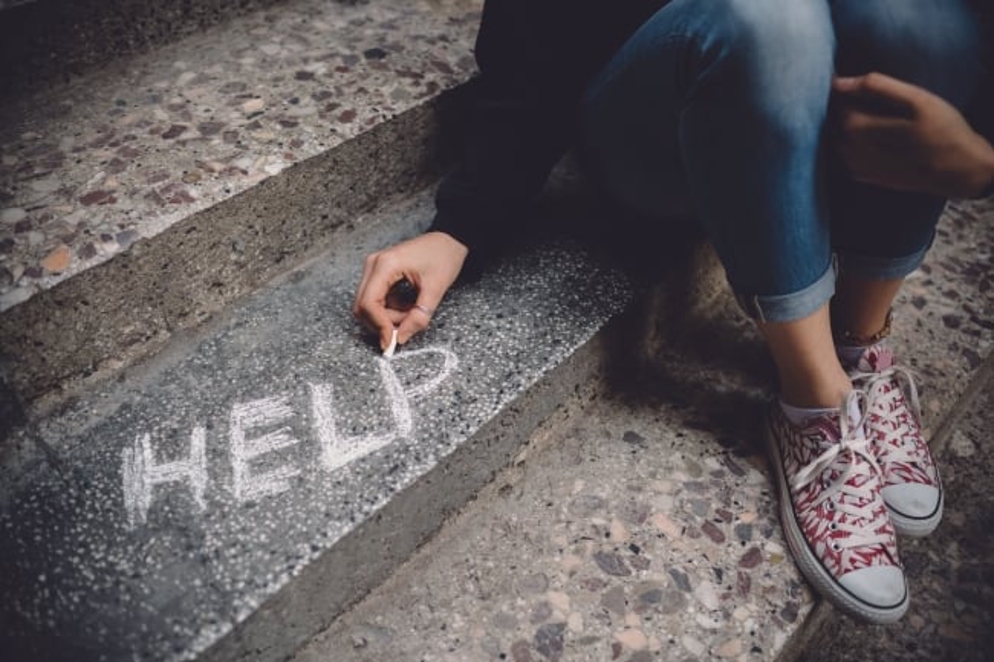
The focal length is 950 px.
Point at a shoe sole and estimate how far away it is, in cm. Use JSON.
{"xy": [815, 563], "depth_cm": 97.1}
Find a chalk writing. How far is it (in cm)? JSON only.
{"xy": [277, 439], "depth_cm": 94.2}
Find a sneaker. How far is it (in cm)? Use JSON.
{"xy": [837, 511], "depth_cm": 97.9}
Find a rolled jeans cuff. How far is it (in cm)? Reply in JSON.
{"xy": [883, 263], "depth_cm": 101.9}
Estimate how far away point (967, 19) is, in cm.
88.4
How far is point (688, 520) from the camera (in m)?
1.02
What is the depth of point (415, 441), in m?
0.94
